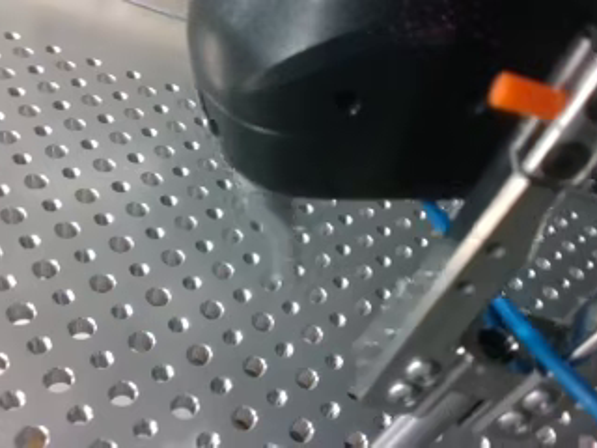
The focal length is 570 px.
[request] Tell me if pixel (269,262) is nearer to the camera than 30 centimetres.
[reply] Yep.
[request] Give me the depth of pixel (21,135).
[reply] Roughly 25.2 centimetres.
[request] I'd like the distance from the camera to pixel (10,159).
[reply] Roughly 24.1 centimetres.
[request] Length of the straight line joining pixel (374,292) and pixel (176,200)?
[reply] Roughly 9.5 centimetres.
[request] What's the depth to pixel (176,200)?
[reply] Roughly 25.1 centimetres.
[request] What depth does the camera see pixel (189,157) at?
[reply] Roughly 27.1 centimetres.
